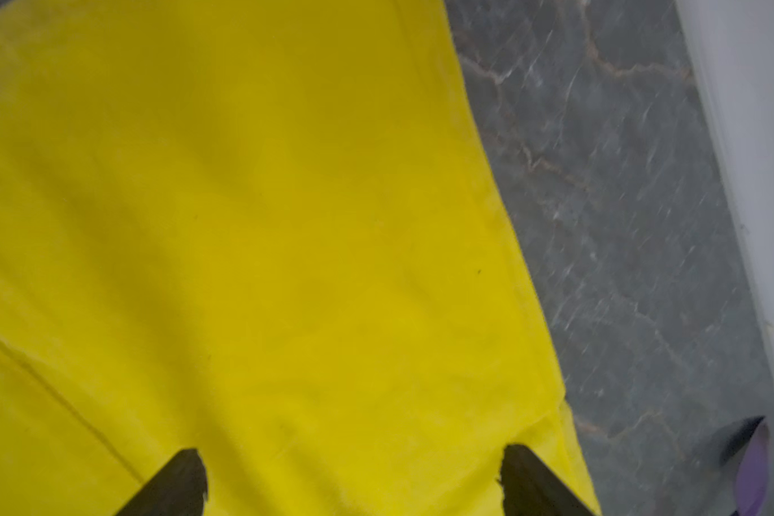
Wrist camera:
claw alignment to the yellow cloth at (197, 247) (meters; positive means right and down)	-0.059, -0.021
